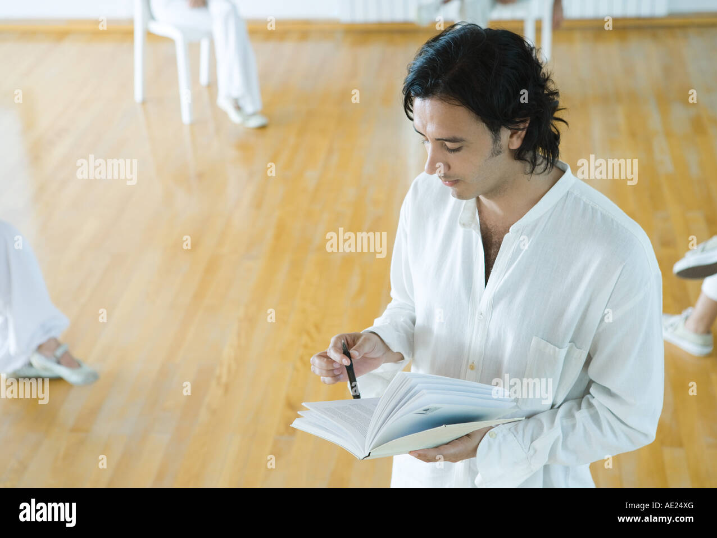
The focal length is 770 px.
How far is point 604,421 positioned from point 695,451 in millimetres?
1329

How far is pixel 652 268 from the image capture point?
126cm

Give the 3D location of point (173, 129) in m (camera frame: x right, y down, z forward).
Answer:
(-1.09, -0.82, 4.52)

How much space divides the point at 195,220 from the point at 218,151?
2.26ft

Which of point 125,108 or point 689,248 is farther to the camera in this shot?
point 125,108

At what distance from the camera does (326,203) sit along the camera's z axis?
3.82 metres

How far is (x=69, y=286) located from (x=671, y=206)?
9.09 feet

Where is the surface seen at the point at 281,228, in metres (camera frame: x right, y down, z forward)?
(-0.37, -0.19, 3.66)

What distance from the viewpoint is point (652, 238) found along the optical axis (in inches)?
134

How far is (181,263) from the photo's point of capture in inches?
136

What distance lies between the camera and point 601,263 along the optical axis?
4.15ft

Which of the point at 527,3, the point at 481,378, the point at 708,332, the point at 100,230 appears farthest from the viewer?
the point at 527,3

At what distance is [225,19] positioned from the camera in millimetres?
4306

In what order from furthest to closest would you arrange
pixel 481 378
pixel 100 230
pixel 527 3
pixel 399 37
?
pixel 399 37 > pixel 527 3 > pixel 100 230 > pixel 481 378

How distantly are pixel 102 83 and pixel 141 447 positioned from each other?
10.7 feet

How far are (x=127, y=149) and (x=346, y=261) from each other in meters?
1.67

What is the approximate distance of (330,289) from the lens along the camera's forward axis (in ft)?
10.7

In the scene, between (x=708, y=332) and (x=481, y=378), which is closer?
(x=481, y=378)

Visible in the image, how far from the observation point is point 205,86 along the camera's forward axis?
4.96m

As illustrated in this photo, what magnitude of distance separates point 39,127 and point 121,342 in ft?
7.14

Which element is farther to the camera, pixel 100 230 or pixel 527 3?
pixel 527 3

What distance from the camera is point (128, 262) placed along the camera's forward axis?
349cm

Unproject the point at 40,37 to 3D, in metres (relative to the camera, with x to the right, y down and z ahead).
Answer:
(-2.41, -1.75, 5.81)
